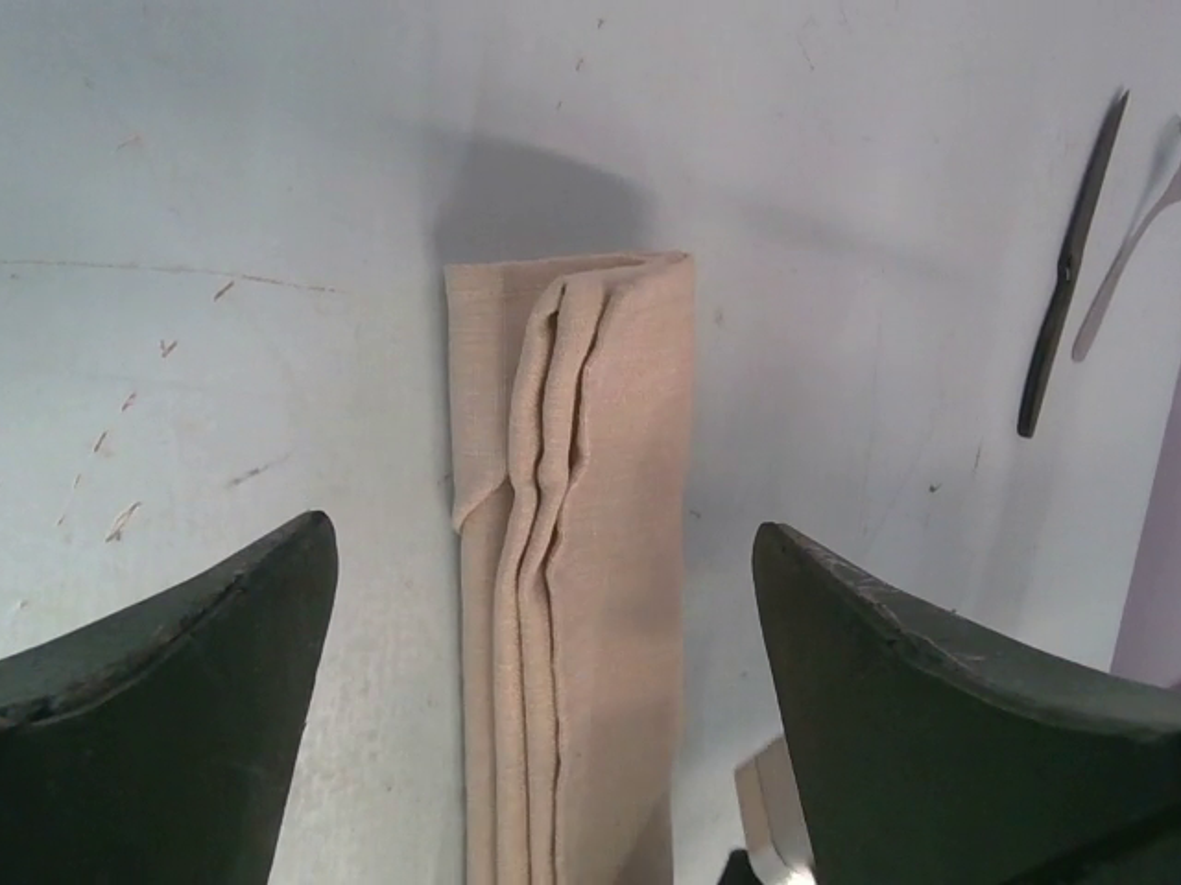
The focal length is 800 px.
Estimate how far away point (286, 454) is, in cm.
21.1
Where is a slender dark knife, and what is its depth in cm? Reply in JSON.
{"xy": [1071, 257], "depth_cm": 46.9}
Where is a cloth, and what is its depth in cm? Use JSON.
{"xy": [571, 327], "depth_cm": 21.8}
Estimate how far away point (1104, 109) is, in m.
0.47
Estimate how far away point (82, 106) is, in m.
0.17
